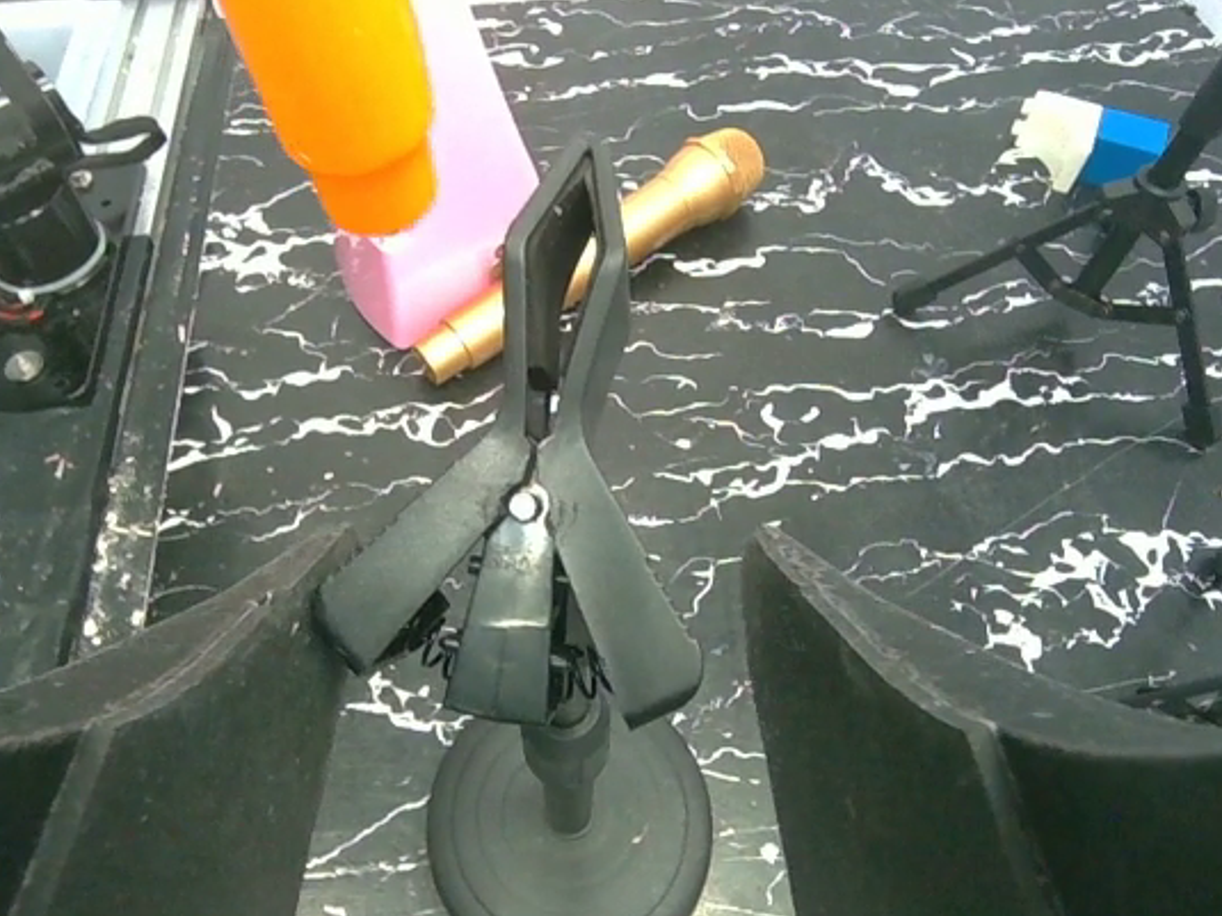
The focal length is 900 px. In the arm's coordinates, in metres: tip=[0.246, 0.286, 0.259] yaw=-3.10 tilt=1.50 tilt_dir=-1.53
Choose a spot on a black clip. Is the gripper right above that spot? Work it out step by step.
Black clip: at (526, 489)
Where the gripper would land: (547, 548)
Offset right in the picture: about -0.002 m
Offset up in the picture: about -0.010 m, ignoring height (the point only appears above the landing spot because of the viewpoint)
Picture right, in the arm's axes = (cos(yaw), sin(yaw)) = (cos(-3.10), sin(-3.10)) = (-0.999, -0.042)
Picture up, in the arm's axes = (-sin(yaw), cos(yaw)) = (0.042, -0.999)
Move = offset right * picture right + offset up * picture up = -0.002 * (-0.999, -0.042) + (-0.010) * (0.042, -0.999) = (0.002, 0.010) m
Goal = tip + move = (0.246, 0.286) + (0.002, 0.010) = (0.248, 0.296) m
Distance to move = sqrt(0.002^2 + 0.010^2) = 0.010 m
Lined up (within 0.02 m)? 0.010 < 0.02, so yes
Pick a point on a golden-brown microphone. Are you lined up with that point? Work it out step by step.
Golden-brown microphone: at (716, 170)
Where the gripper would land: (547, 548)
Offset right in the picture: about 0.090 m
Offset up in the picture: about 0.342 m
Picture right, in the arm's axes = (cos(yaw), sin(yaw)) = (cos(-3.10), sin(-3.10)) = (-0.999, -0.042)
Picture up, in the arm's axes = (-sin(yaw), cos(yaw)) = (0.042, -0.999)
Move = offset right * picture right + offset up * picture up = 0.090 * (-0.999, -0.042) + 0.342 * (0.042, -0.999) = (-0.076, -0.345) m
Goal = tip + move = (0.246, 0.286) + (-0.076, -0.345) = (0.170, -0.059) m
Distance to move = sqrt((-0.076)^2 + (-0.345)^2) = 0.353 m
Lined up (within 0.02 m)? 0.353 >= 0.02, so no
